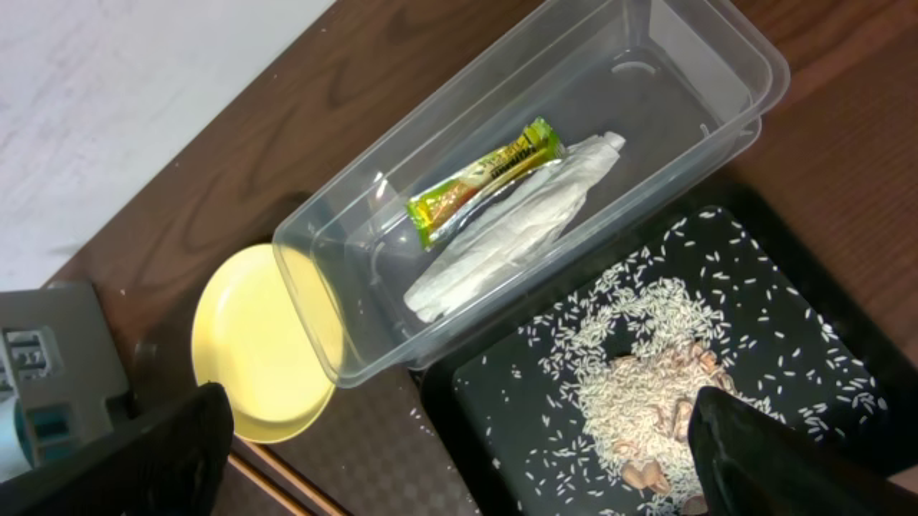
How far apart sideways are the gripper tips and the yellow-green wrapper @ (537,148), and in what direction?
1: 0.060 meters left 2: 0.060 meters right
2
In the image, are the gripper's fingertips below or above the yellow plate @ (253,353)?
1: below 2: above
1
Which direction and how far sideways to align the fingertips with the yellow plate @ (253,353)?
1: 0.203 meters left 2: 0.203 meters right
1
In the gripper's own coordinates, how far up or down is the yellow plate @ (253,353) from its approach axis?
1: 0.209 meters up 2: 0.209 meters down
2
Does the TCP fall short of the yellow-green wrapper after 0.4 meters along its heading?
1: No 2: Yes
1
